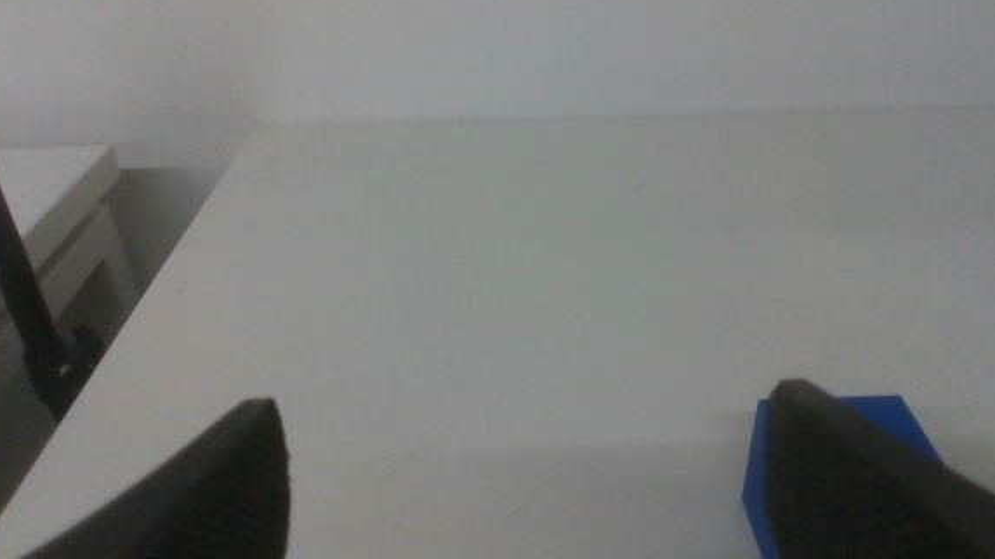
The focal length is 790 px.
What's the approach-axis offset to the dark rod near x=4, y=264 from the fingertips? The dark rod near x=4, y=264: 278 mm.
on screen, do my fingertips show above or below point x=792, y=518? In the 2D image, the fingertips are above point x=792, y=518.
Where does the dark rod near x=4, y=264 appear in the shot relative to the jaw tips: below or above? In the shot, the dark rod near x=4, y=264 is above the jaw tips.
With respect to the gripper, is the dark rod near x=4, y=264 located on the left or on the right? Left, I think.
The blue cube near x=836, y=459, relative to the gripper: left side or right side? Right, no doubt.
